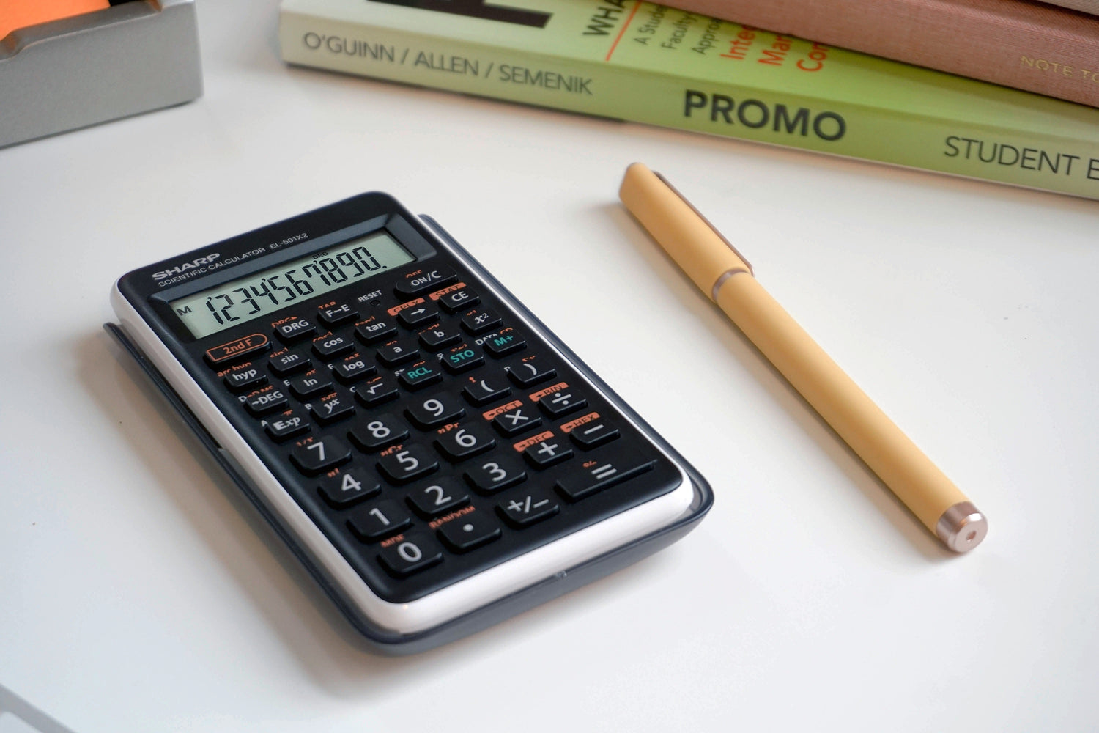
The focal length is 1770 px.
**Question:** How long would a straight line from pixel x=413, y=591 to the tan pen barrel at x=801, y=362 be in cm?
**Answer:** 13.8

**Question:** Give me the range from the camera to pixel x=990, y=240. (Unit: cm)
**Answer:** 54.0

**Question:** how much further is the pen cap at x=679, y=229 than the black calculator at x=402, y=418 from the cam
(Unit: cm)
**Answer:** 8.4

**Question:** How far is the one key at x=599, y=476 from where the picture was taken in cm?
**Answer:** 41.9

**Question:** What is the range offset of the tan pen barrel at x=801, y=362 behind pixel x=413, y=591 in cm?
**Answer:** 8.3

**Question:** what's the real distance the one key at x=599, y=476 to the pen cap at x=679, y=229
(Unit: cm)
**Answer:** 12.3

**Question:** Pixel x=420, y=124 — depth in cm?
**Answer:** 58.6

